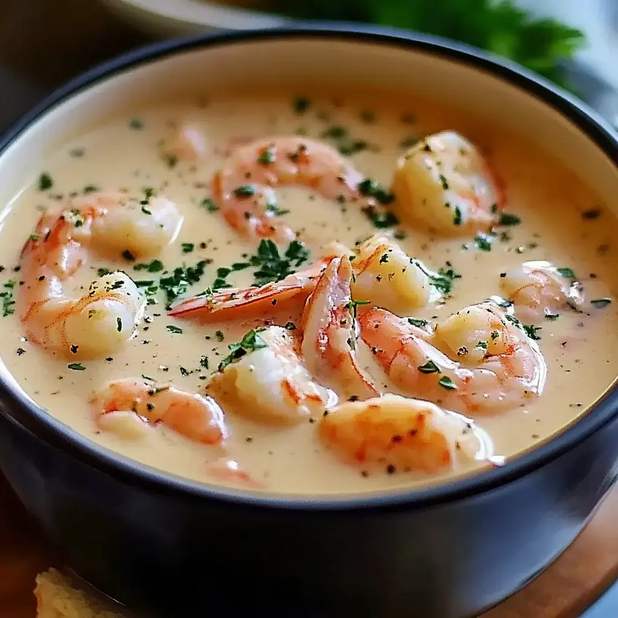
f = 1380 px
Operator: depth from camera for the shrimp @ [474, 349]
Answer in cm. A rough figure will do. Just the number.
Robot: 33
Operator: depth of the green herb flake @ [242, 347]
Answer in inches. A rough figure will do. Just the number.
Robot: 13
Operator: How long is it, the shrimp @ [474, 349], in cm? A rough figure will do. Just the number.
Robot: 4
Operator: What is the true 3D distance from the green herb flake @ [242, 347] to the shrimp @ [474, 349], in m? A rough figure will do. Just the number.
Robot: 0.06
